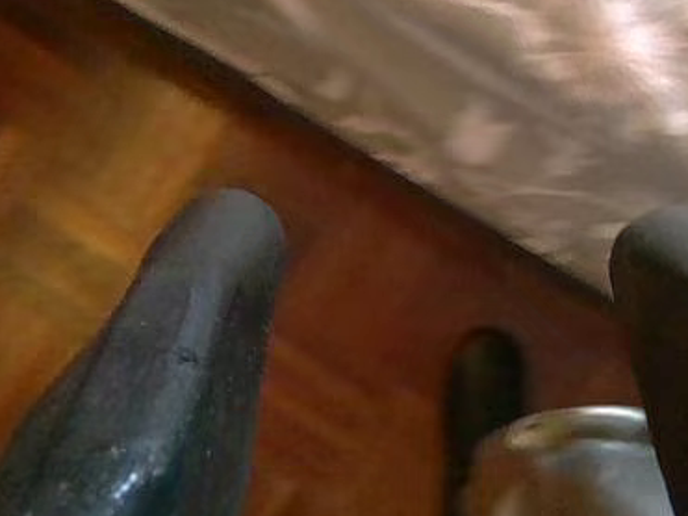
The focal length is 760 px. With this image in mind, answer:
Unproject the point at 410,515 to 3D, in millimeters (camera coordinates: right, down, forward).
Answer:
(61, 230, 690)

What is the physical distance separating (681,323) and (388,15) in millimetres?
251

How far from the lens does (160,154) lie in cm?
71.9

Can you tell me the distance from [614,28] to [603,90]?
2.5 cm

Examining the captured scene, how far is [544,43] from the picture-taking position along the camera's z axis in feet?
0.933

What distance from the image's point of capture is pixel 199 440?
0.211 feet

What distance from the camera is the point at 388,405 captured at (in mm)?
693

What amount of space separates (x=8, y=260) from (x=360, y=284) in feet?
1.104

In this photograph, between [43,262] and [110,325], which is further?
[43,262]

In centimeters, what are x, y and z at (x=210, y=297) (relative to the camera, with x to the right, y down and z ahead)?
(-1.3, 0.4, 7.4)

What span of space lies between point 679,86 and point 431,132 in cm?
13.0

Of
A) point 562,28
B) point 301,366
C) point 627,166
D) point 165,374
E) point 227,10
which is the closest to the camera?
point 165,374

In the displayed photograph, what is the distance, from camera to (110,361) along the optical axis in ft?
0.216

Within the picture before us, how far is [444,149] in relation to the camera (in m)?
0.380

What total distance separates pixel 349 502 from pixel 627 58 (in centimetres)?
52.4

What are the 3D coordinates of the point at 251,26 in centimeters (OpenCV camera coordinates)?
(-4.6, -11.6, 37.1)

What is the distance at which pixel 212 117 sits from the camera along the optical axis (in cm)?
71.4

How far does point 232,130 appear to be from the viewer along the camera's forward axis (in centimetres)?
70.9

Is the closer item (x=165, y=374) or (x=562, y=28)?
(x=165, y=374)

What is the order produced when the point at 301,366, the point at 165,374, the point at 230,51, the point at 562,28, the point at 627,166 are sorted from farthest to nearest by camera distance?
the point at 301,366, the point at 230,51, the point at 627,166, the point at 562,28, the point at 165,374

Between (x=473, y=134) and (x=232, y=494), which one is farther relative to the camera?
(x=473, y=134)

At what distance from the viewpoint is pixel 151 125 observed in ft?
2.377

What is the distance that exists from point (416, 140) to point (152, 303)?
1.084 ft
